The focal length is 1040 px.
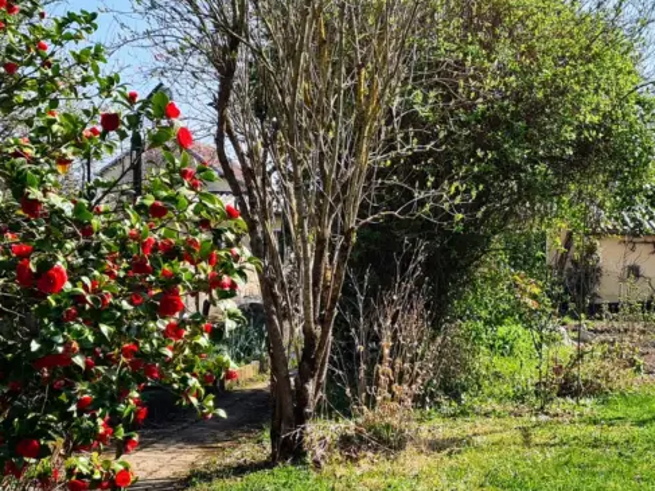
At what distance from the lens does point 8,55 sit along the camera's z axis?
4337mm

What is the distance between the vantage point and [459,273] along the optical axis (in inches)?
422

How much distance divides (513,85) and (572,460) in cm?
409

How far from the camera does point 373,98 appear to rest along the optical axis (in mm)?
7759

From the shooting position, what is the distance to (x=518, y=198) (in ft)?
34.5

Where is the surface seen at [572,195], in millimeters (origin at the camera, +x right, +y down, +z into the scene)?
(2714, -556, 11268)

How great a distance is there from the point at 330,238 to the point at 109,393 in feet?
13.2

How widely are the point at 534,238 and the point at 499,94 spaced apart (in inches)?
92.0

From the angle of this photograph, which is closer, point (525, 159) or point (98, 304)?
point (98, 304)

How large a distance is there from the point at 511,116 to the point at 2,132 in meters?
6.32

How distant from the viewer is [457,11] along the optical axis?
10.0 m

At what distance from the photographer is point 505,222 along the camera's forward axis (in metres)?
10.8

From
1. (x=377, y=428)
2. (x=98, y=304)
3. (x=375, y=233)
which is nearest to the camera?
(x=98, y=304)

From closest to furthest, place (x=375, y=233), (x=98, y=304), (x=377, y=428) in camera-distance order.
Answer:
1. (x=98, y=304)
2. (x=377, y=428)
3. (x=375, y=233)

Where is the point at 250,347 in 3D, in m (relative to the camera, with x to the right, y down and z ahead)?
(-0.88, 1.22, 12.47)

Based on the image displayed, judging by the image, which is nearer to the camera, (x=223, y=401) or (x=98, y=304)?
(x=98, y=304)

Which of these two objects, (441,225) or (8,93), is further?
(441,225)

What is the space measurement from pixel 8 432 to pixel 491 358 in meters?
8.55

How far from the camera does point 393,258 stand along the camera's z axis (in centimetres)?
1034

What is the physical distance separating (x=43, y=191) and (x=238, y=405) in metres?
7.30

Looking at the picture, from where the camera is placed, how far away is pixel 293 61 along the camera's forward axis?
7.53 meters

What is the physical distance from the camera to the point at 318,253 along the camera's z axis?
25.6 feet

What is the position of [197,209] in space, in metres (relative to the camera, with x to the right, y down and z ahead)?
(-0.50, -0.14, 4.20)
